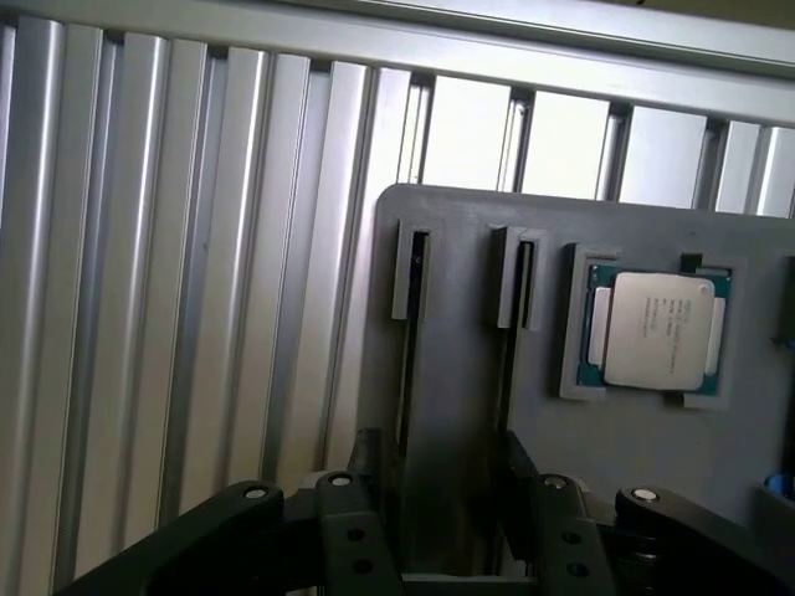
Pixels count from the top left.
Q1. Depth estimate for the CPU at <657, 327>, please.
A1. 17.6 centimeters

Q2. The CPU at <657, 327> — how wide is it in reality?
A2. 5.2 centimeters

